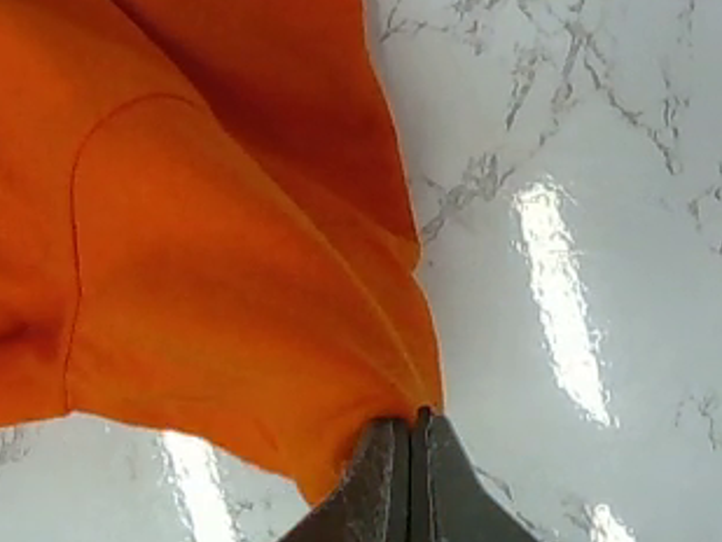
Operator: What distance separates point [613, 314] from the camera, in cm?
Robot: Its depth is about 28.7 cm.
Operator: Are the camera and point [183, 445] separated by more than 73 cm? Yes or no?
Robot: no
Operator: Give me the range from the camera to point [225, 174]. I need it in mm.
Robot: Its depth is about 234 mm.
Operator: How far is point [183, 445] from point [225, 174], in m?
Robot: My estimate is 0.111 m.
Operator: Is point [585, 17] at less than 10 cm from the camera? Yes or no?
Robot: no
